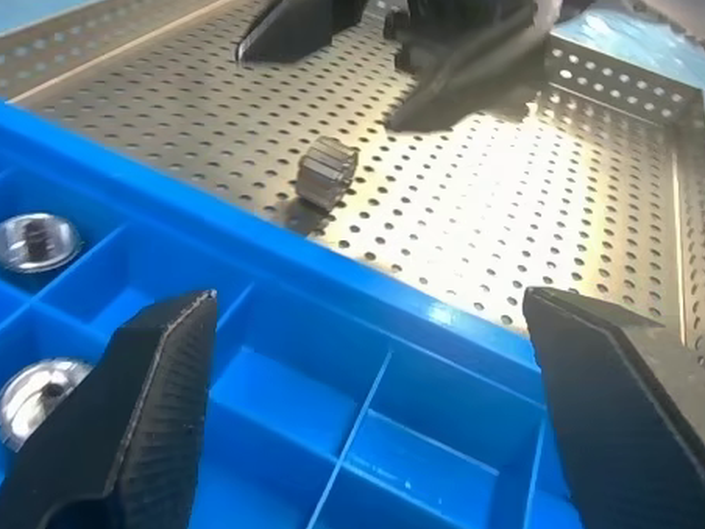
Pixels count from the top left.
Tell me how far it is between the spot at pixel <191, 423> and the roller seen at <326, 172>.
[A] 0.247 meters
[B] 0.506 meters
[A] 0.247 meters
Depth comparison between the roller seen at <326, 172> and the spot at pixel <177, 472>: which is farther?
[A] the spot at pixel <177, 472>
[B] the roller seen at <326, 172>
[B] the roller seen at <326, 172>
Which is farther away in this picture, the spot at pixel <230, 436> or the spot at pixel <191, 423>?
[A] the spot at pixel <191, 423>
[B] the spot at pixel <230, 436>
[B] the spot at pixel <230, 436>
What's the depth to the spot at pixel <133, 423>?
[A] 0.065 meters
[B] 0.043 meters
[A] 0.065 meters
Depth of the spot at pixel <543, 305> from the viewer?
[A] 0.064 meters
[B] 0.101 meters
[B] 0.101 meters
Which one is less deep in the scene, the spot at pixel <568, 482> or the spot at pixel <434, 144>?
[A] the spot at pixel <434, 144>
[B] the spot at pixel <568, 482>
[B] the spot at pixel <568, 482>
How far are the spot at pixel <230, 436> and the spot at pixel <568, 482> from each other?
[A] 0.121 meters
[B] 0.292 meters
[C] 0.452 meters
[D] 0.188 meters
[A] 0.121 meters
